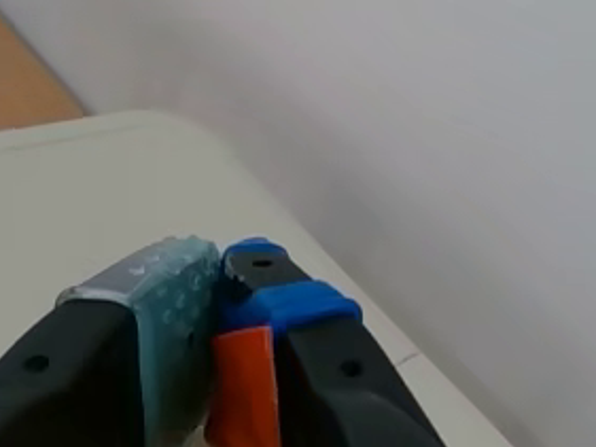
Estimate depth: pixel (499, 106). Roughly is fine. About 62 centimeters.
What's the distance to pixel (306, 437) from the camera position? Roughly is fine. It's roughly 9 centimeters from the lens.
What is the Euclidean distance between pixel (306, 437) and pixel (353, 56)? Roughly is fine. It's about 62 centimeters.
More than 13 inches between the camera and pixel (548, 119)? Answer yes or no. Yes.
